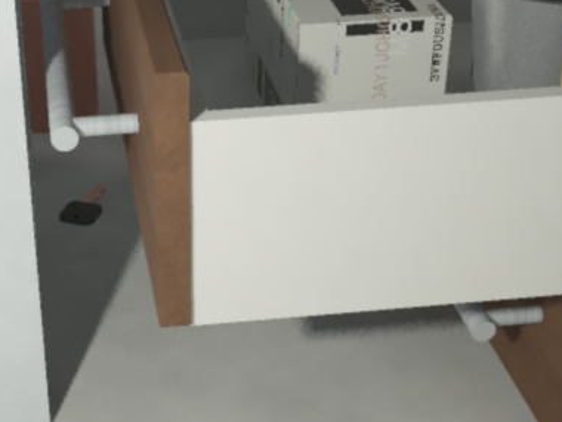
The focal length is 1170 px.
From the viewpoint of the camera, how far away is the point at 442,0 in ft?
2.315

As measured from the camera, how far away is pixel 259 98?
0.616 metres

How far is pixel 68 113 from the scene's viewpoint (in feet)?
1.536

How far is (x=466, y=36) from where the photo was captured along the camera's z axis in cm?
69.6

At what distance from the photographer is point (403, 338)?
2.117ft

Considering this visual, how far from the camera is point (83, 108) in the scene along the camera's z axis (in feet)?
2.802

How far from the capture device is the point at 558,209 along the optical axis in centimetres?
45.2

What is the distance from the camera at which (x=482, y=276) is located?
1.510 ft
